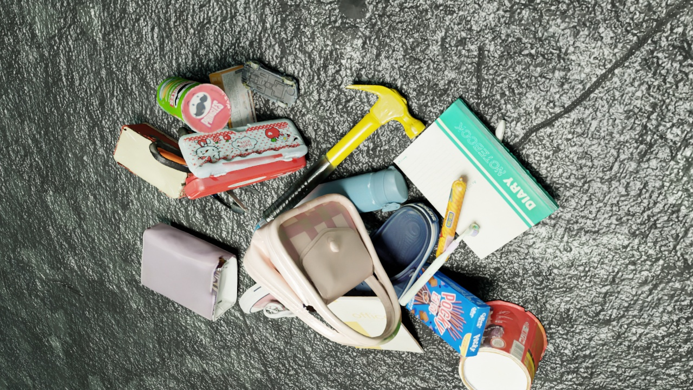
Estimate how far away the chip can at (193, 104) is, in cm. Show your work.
Edge pixels: (156, 96), (231, 112)
Real size parallel to the image plane ~ 12.4 cm
Size in pixels = sqrt((231 - 156)**2 + (112 - 96)**2) = 77 px
Focal length ~ 500 px
Distance = focal length * real size / size in pixels = 500 * 12.4 / 77 = 80.5 cm
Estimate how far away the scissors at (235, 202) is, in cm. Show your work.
Edge pixels: (178, 129), (244, 214)
Real size parallel to the image plane ~ 18.8 cm
Size in pixels = sqrt((244 - 178)**2 + (214 - 129)**2) = 108 px
Distance = focal length * real size / size in pixels = 500 * 18.8 / 108 = 87.0 cm
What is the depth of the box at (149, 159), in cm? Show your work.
Edge pixels: (120, 131), (188, 175)
Real size parallel to the image plane ~ 15.7 cm
Size in pixels = sqrt((188 - 120)**2 + (175 - 131)**2) = 81 px
Distance = focal length * real size / size in pixels = 500 * 15.7 / 81 = 96.9 cm
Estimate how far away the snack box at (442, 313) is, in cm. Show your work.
Edge pixels: (417, 292), (479, 346)
Real size parallel to the image plane ~ 13.2 cm
Size in pixels = sqrt((479 - 417)**2 + (346 - 292)**2) = 82 px
Distance = focal length * real size / size in pixels = 500 * 13.2 / 82 = 80.5 cm
